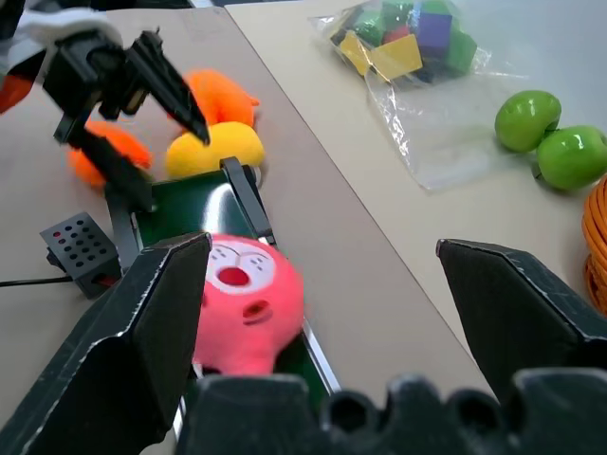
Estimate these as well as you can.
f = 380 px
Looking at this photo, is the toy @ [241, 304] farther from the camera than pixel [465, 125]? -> No
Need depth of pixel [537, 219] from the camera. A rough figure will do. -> Roughly 42 centimetres.
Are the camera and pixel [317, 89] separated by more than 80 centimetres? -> No
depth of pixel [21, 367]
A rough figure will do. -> Pixel [21, 367] sits about 26 centimetres away.
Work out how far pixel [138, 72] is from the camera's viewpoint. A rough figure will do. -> Pixel [138, 72] sits about 24 centimetres away.
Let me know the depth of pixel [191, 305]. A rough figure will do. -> The depth is 9 centimetres.
